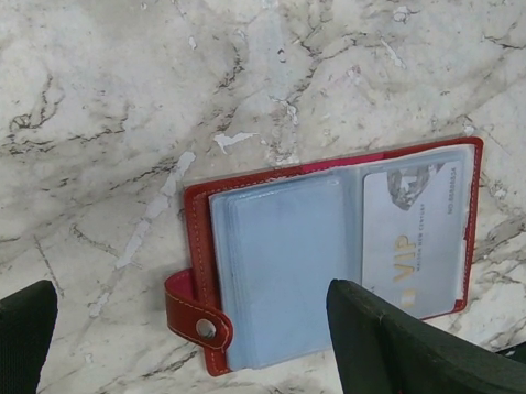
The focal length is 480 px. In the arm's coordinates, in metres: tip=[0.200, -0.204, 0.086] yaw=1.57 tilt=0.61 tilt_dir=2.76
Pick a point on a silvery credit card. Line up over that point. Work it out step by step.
Silvery credit card: pixel (415, 192)
Going straight down, the gripper lands at: (154, 221)
Offset right in the image ≈ 0.130 m
Offset up in the image ≈ 0.008 m
Image right, in the arm's axes = (cos(yaw), sin(yaw)) = (cos(1.57), sin(1.57)) = (0.001, 1.000)
Image up, in the arm's axes = (-sin(yaw), cos(yaw)) = (-1.000, 0.001)
Move = offset right · image right + offset up · image up = 0.130 · (0.001, 1.000) + 0.008 · (-1.000, 0.001) = (-0.008, 0.130) m
Goal = tip + move = (0.200, -0.204) + (-0.008, 0.130) = (0.192, -0.074) m
Length of the move = √((-0.008)² + 0.130²) = 0.130 m
Lined up already (within 0.02 m)? 0.130 ≥ 0.02, so no
